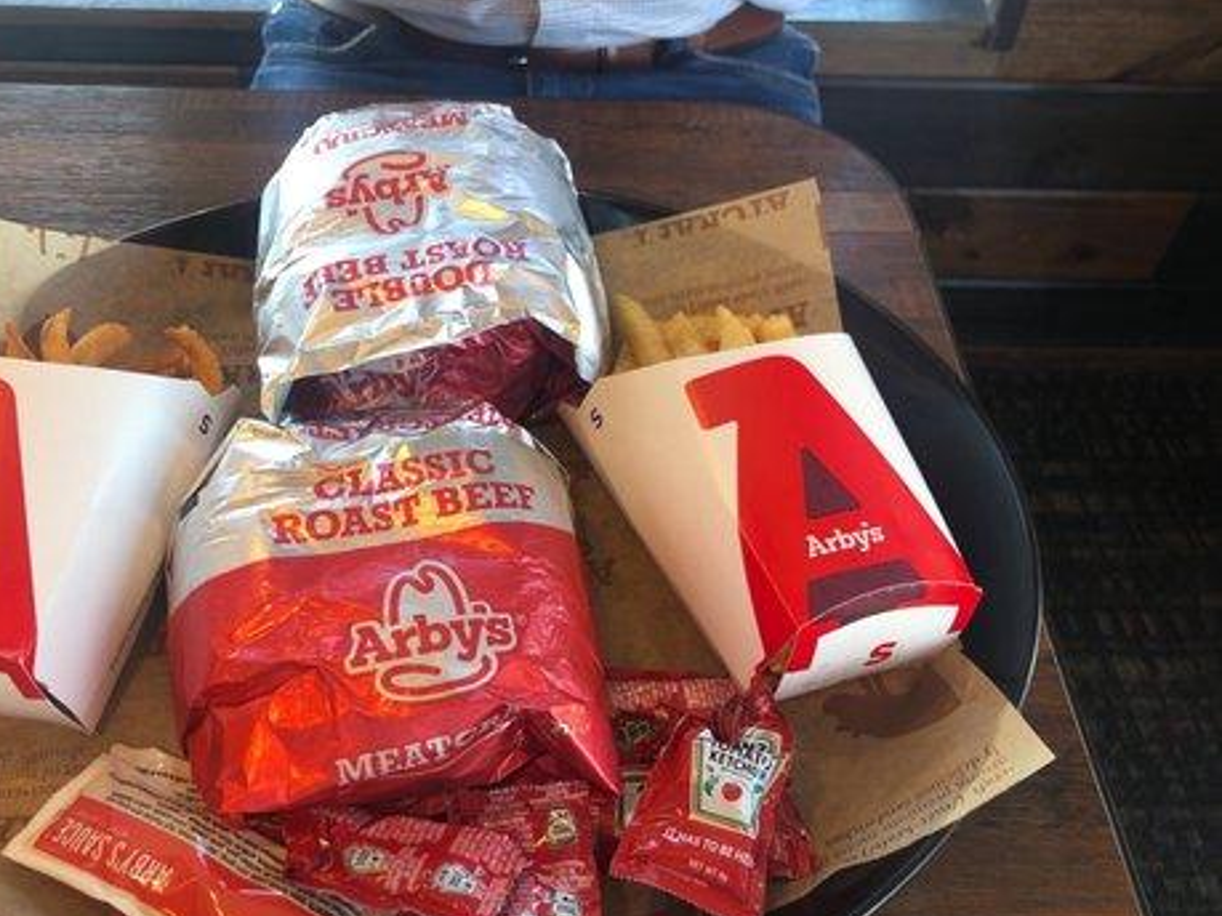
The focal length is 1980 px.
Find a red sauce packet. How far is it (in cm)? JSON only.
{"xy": [712, 810], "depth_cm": 55.7}
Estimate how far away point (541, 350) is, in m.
0.675
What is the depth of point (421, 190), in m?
0.681
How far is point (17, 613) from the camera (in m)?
0.570
